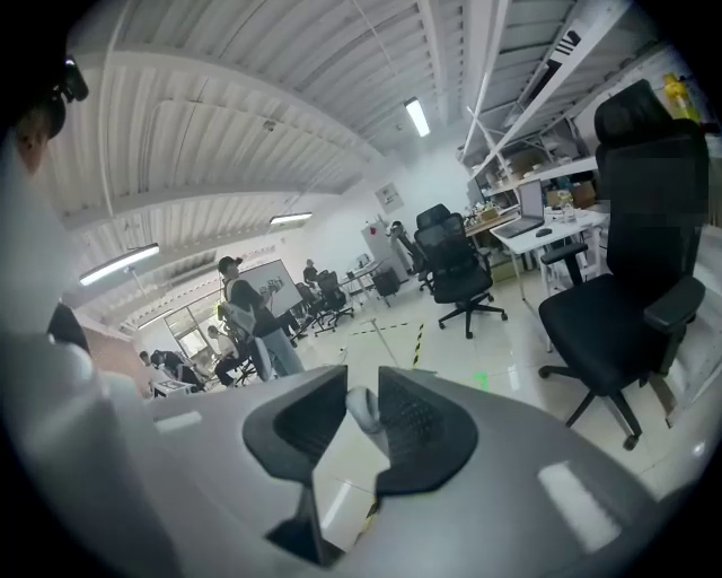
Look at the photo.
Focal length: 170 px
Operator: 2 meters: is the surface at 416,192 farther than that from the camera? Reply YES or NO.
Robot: YES
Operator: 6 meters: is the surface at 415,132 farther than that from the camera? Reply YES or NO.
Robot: NO
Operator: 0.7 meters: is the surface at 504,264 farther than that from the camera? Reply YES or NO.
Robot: YES
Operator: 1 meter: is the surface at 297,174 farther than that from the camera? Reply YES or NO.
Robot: YES
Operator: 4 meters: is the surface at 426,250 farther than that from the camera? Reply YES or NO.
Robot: NO
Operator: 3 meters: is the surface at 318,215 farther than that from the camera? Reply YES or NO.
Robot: YES
